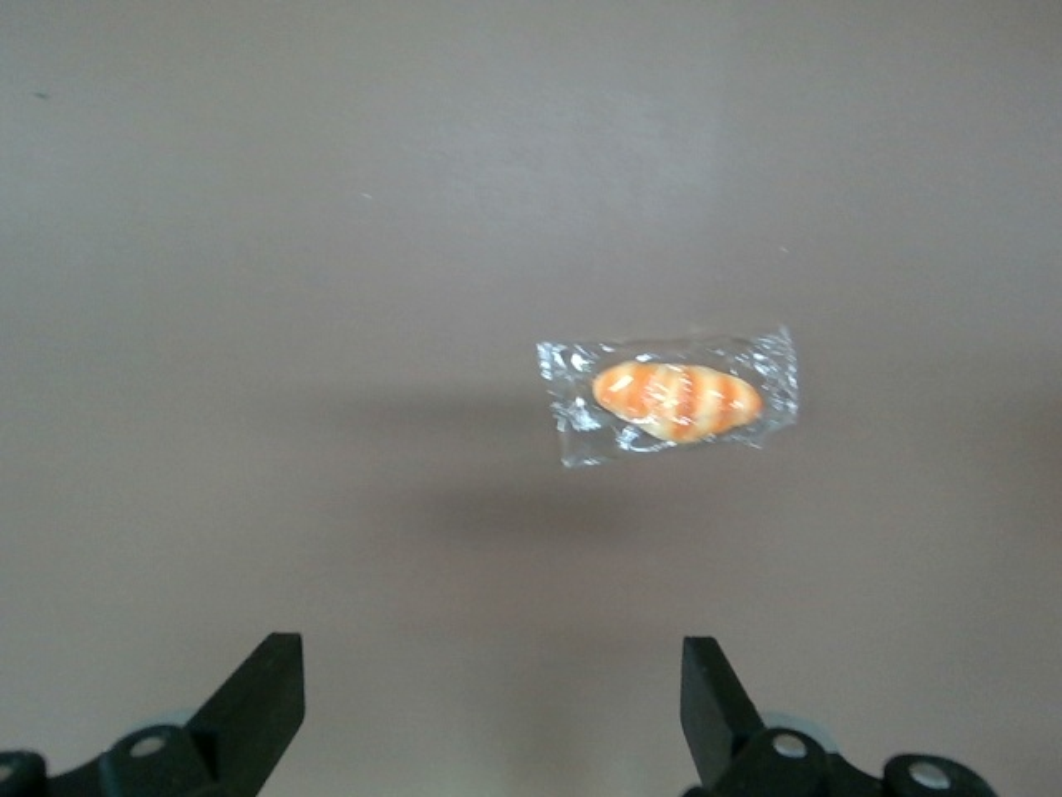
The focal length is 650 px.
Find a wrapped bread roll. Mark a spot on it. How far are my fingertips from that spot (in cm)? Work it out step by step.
Where the fingertips would meet: pixel (487, 614), depth ≈ 16.3 cm
Wrapped bread roll: pixel (672, 400), depth ≈ 49.7 cm
Ahead = object depth - fingertip depth = 49.7 - 16.3 = 33.4 cm
Right of the fingertips ≈ 11.8 cm
Down from the fingertips ≈ -5.8 cm
Total distance = √(ahead² + right² + down²) = √(33.4² + 11.8² + (-5.8)²) = 35.9 cm
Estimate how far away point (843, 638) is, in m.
0.573
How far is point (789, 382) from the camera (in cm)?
52.0
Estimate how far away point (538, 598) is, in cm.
56.7
